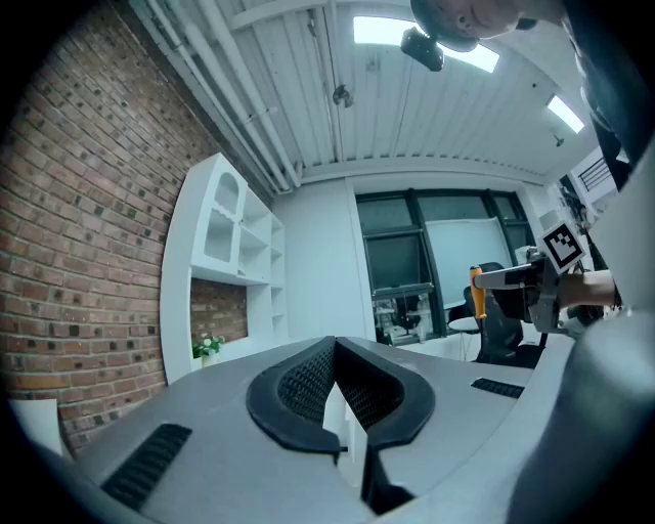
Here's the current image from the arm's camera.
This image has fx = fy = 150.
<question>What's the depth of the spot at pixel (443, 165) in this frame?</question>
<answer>about 181 centimetres</answer>
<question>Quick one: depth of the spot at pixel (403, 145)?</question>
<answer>about 173 centimetres</answer>
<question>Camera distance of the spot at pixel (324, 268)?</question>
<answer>about 177 centimetres</answer>
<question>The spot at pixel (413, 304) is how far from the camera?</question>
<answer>about 189 centimetres</answer>
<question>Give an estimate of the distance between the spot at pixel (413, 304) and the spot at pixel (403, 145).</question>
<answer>about 219 centimetres</answer>
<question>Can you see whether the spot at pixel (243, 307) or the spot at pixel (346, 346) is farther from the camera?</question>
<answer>the spot at pixel (243, 307)</answer>
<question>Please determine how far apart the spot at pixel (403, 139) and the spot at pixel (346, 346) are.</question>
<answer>about 246 centimetres</answer>
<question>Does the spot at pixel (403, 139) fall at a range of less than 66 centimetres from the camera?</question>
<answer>no</answer>
